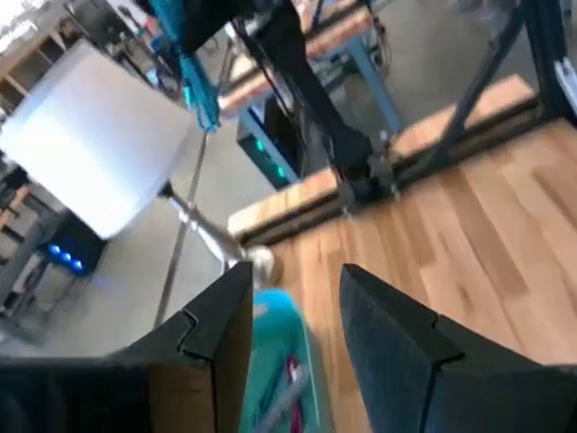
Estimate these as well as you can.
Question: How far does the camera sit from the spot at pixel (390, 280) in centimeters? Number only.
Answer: 70

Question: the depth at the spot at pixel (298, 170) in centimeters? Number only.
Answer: 225

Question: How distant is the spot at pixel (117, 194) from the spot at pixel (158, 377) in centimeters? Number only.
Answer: 57

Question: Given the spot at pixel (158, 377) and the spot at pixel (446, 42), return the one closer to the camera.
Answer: spot at pixel (158, 377)

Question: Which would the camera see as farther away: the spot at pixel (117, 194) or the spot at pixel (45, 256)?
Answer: spot at pixel (45, 256)

